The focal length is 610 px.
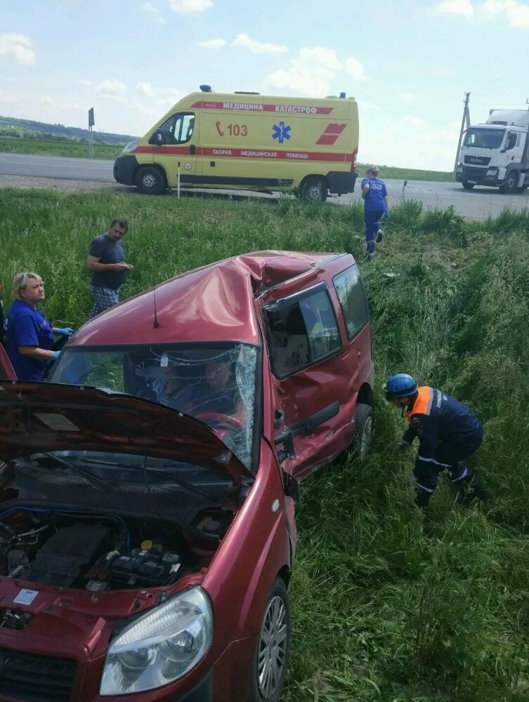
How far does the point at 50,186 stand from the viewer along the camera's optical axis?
56.0 ft

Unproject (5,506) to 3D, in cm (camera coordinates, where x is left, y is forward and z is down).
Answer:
(138, 327, 83)

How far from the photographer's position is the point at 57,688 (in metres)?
2.26

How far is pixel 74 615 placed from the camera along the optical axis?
8.02 feet

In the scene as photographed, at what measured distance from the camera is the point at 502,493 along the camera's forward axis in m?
5.45

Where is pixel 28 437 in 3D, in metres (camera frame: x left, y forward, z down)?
(1.28, 3.33, 0.47)

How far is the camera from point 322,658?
3482mm

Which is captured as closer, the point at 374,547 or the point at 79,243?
the point at 374,547

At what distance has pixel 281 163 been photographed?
16.5 m

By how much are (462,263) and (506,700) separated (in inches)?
337

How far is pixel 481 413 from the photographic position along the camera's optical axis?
22.5ft

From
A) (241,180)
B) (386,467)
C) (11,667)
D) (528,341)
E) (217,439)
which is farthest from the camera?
(241,180)

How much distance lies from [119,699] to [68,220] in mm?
10542

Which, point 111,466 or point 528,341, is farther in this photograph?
point 528,341

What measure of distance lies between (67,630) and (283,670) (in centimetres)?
122

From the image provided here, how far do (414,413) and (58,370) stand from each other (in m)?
2.80

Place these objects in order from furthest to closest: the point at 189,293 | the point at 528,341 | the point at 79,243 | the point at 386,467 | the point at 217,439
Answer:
the point at 79,243 > the point at 528,341 > the point at 386,467 > the point at 189,293 > the point at 217,439

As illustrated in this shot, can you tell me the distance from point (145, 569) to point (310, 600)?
4.92 feet

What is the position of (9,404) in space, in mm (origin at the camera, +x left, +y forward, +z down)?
(1300, 3125, 270)

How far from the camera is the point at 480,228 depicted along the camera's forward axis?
40.7 feet

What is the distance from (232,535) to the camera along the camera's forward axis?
2.72m

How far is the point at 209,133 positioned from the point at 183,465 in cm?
1439

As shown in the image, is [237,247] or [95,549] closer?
[95,549]
